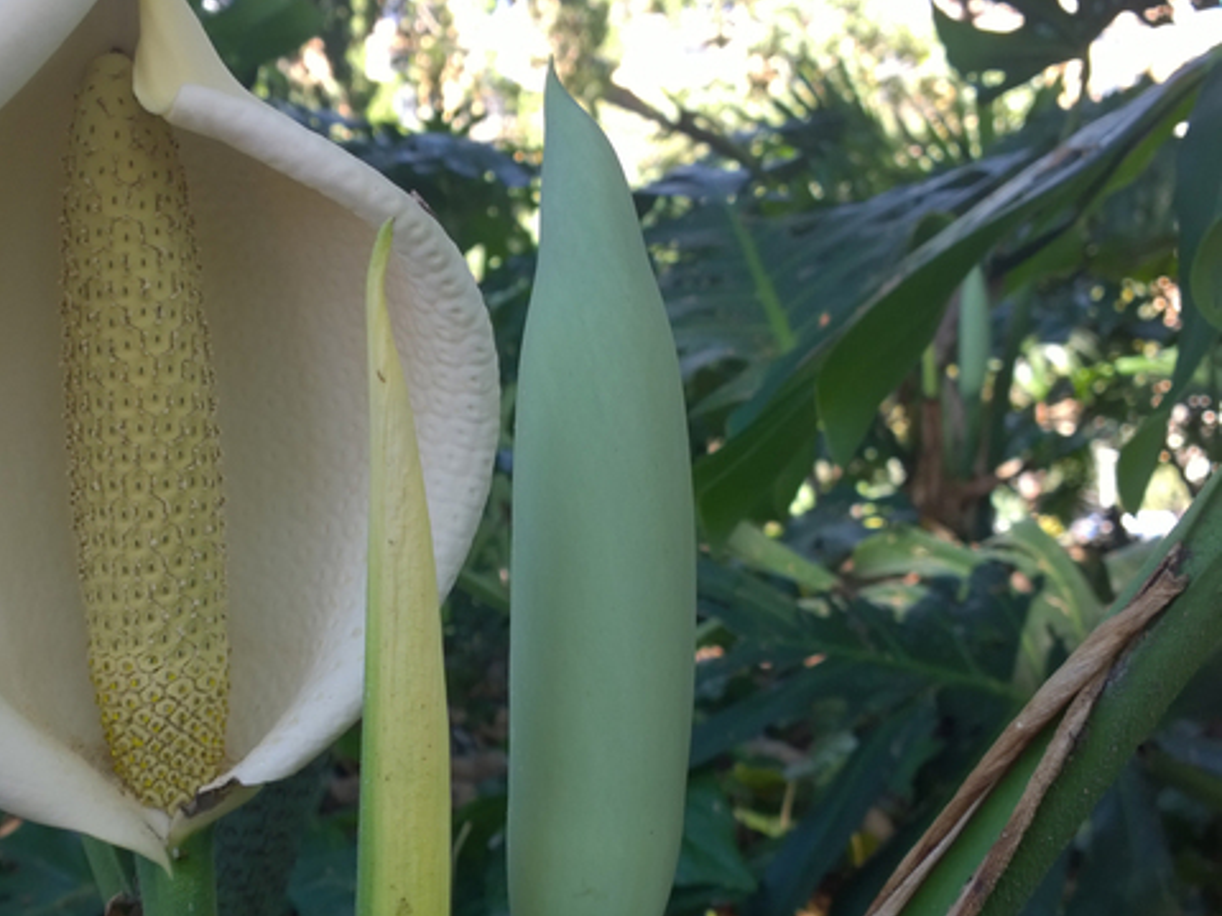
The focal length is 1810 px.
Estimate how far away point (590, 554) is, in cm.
37.7
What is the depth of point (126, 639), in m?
0.395
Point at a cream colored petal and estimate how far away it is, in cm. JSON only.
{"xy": [320, 401], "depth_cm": 42.9}
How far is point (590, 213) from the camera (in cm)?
39.0
